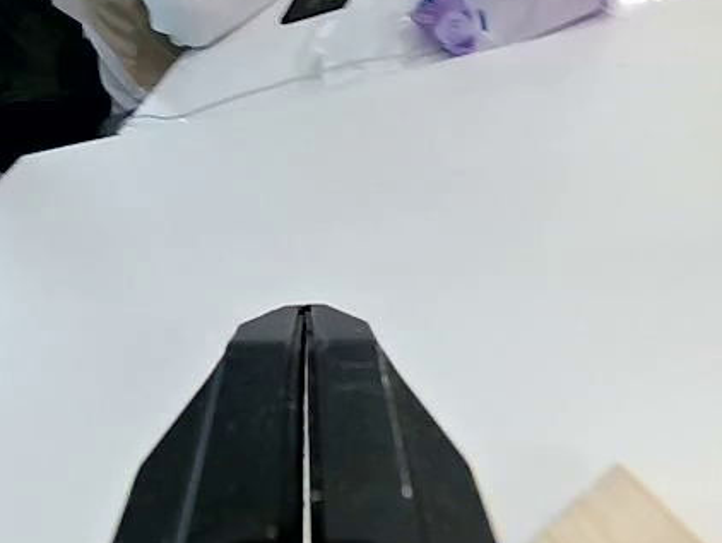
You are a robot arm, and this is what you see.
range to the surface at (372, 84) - 40.5 centimetres
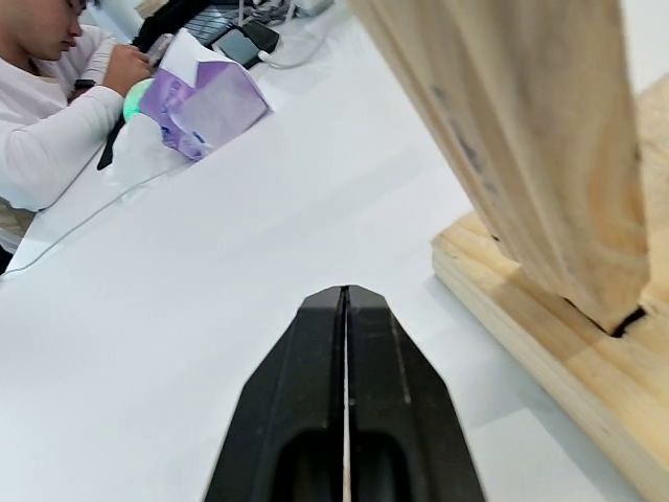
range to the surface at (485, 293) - 11.6 centimetres
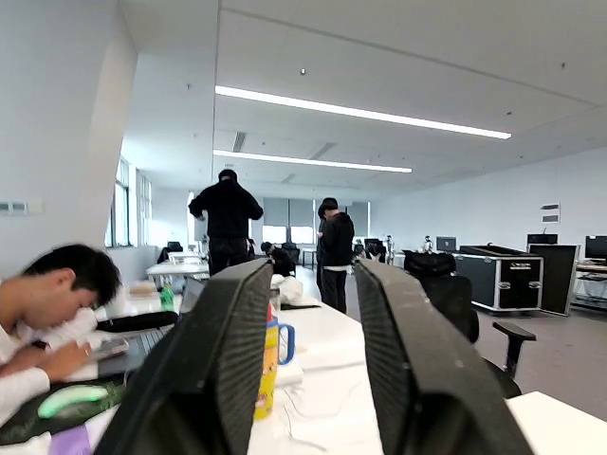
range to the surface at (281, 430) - 55.6 centimetres
